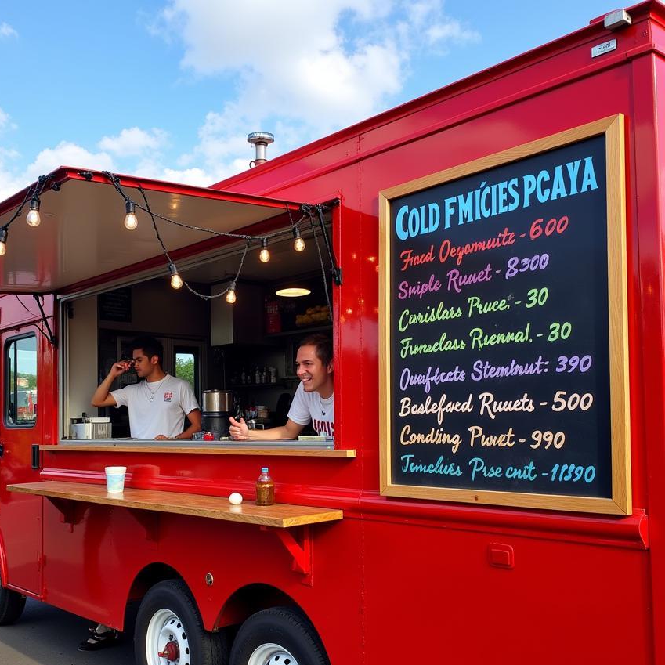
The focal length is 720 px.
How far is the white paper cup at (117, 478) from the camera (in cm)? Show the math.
Edge pixels: (115, 466), (115, 493)
Real span: about 16.4 cm
Span in pixels = 493 - 466 = 27 px
Distance from the camera = focal length * real span / span in pixels = 720 * 16.4 / 27 = 437.3 cm
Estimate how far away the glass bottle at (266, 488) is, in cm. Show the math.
Edge pixels: (265, 467), (265, 505)
Real span: about 17.9 cm
Span in pixels = 505 - 467 = 38 px
Distance from the camera = focal length * real span / span in pixels = 720 * 17.9 / 38 = 339.2 cm
